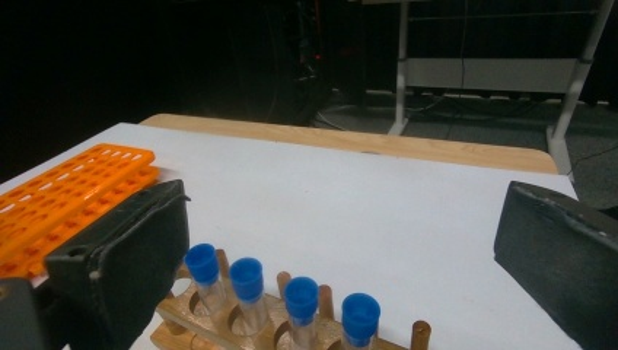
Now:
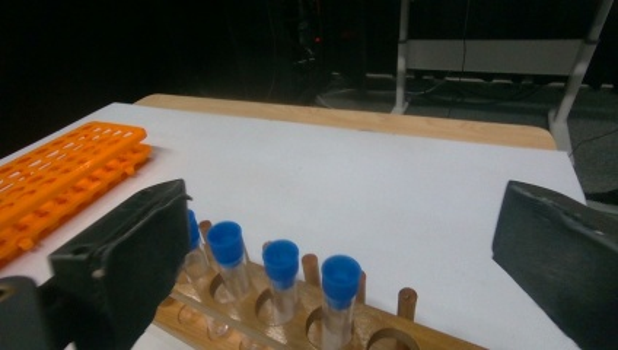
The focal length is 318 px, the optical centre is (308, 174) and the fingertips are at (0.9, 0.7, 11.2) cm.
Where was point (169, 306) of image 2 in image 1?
[181, 335]
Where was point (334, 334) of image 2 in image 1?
out of view
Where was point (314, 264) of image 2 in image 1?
[328, 295]
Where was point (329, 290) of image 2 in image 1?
[349, 329]
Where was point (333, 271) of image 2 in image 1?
[352, 310]
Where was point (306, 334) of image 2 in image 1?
out of view
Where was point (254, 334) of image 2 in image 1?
out of view
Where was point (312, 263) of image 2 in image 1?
[326, 294]
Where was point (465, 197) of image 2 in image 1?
[470, 222]
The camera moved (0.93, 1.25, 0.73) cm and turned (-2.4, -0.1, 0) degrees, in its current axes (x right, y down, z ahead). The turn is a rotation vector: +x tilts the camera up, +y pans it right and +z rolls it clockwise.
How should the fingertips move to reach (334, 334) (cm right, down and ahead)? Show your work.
Same point in image 1: out of view, so can't triangulate
Depth by eye: about 14.2 cm
Right of the camera = (x - centre x) * depth / focal length = (334 - 308) * 14.2 / 318 = 1.2 cm
Down from the camera = (y - centre y) * depth / focal length = (334 - 174) * 14.2 / 318 = 7.1 cm
Offset = (right, down, depth) - fingertips = (1.2, 7.1, 14.2) - (0.9, 0.7, 11.2) = (0.3, 6.4, 3.0) cm
Between the fingers? no
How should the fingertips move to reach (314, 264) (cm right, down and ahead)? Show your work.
Same point in image 1: (328, 295)
Lens distortion: small
With the camera's turn undone = (328, 295) rotated by (2.4, 0.1, 0) degrees = (328, 280)
Disparity in y = 280 - 264 = 16 px
Pixels from centre = 280 - 174 = 106 px
Depth = (focal length * move down - pixels from centre * move ahead) / disparity = (318 * 1.25 - 106 * 0.73) / 16 = (397.5 - 77.38) / 16 = 320.12 / 16 = 20.0 cm
Right of the camera = (x - centre x) * depth / focal length = (314 - 308) * 20.0 / 318 = 0.4 cm
Down from the camera = (y - centre y) * depth / focal length = (264 - 174) * 20.0 / 318 = 5.7 cm
Offset = (right, down, depth) - fingertips = (0.4, 5.7, 20.0) - (0.9, 0.7, 11.2) = (-0.5, 5.0, 8.8) cm
Between the fingers? no
